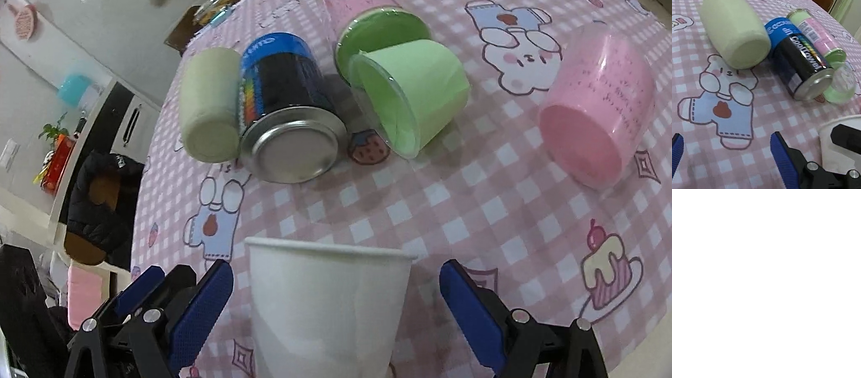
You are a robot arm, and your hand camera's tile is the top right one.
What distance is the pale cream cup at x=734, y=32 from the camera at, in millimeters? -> 159 mm
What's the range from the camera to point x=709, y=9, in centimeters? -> 17.6 cm
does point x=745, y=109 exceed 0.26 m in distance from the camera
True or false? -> False
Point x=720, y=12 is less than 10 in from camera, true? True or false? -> True
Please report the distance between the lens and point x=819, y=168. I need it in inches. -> 3.1 in
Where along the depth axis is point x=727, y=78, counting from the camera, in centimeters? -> 19.2 cm
